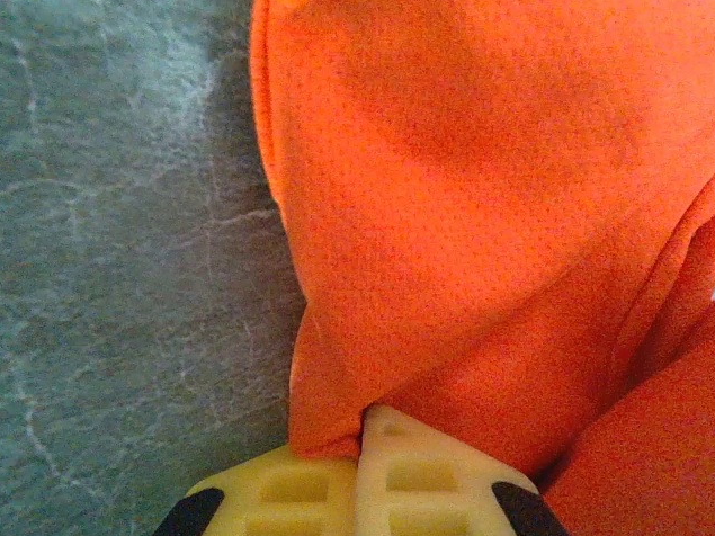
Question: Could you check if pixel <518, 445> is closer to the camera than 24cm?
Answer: Yes.

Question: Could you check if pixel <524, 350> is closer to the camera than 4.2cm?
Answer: No.

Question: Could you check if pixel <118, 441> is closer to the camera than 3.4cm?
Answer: No.

